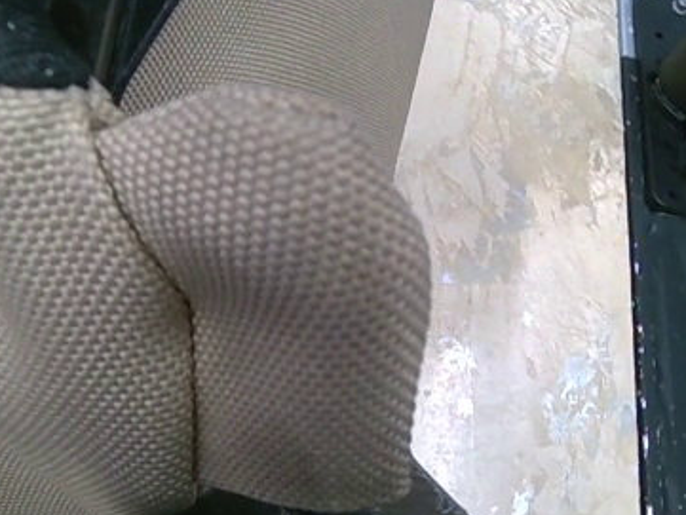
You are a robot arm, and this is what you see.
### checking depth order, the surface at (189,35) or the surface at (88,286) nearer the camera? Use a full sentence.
For the surface at (189,35) versus the surface at (88,286), closer to the camera is the surface at (88,286).

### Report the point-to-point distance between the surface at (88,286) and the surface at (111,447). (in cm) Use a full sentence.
Measured point to point, the surface at (88,286) and the surface at (111,447) are 2 cm apart.

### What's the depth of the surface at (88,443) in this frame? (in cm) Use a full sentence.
The depth of the surface at (88,443) is 8 cm.

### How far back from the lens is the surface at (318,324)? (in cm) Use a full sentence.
The surface at (318,324) is at a depth of 7 cm.

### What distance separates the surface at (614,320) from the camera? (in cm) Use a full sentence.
The scene depth at the surface at (614,320) is 45 cm.

